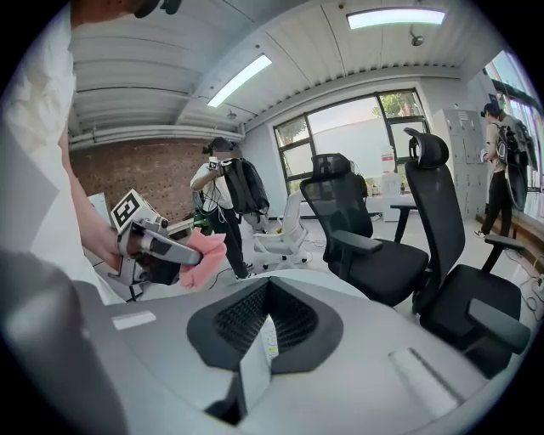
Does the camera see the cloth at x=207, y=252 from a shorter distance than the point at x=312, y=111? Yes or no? yes
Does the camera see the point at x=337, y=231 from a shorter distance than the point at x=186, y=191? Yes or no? yes
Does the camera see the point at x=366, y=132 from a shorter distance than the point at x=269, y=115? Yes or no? yes
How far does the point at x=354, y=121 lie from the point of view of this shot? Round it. 2.3 m
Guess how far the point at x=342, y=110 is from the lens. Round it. 2.4 m
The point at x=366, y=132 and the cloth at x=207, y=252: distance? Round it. 3.7 m
